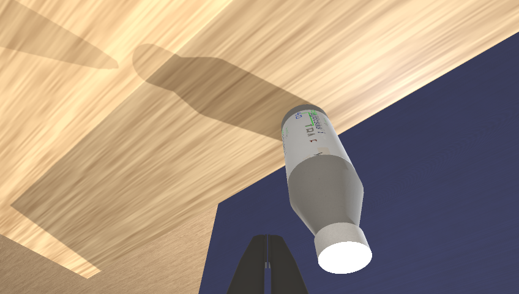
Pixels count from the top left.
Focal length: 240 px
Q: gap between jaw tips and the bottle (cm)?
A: Around 4.8 cm, I'd say.
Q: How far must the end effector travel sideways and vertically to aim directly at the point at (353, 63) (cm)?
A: 8.3 cm to the right and 6.9 cm up should do it.
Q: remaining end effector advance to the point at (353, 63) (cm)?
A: Around 15.2 cm forward.
